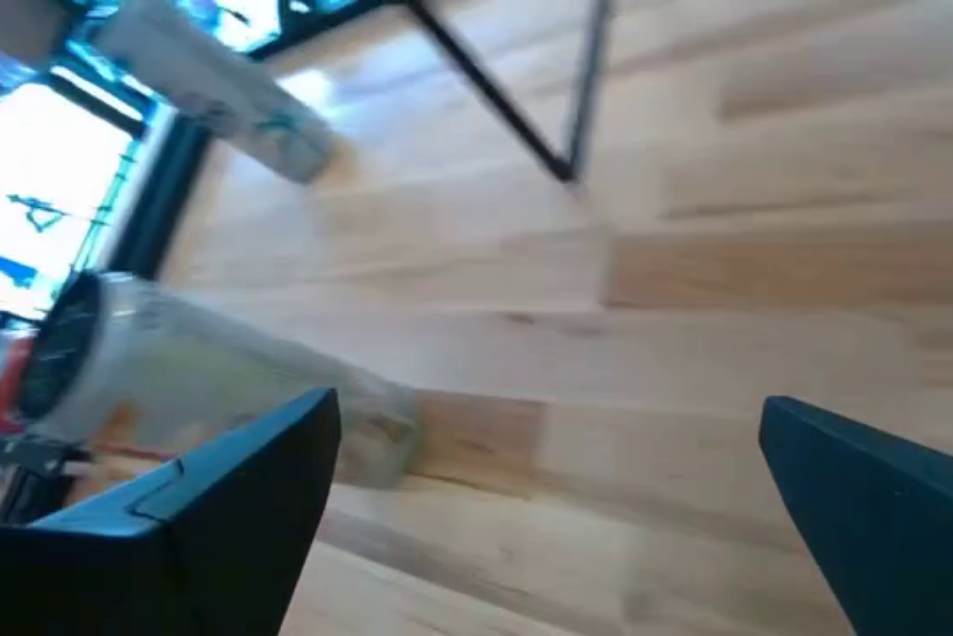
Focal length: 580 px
the can at (152, 373) forward offset from fingertips along the gripper's pointing direction:
7.0 centimetres
side offset from the jaws to the can at (152, 373):
12.6 centimetres left
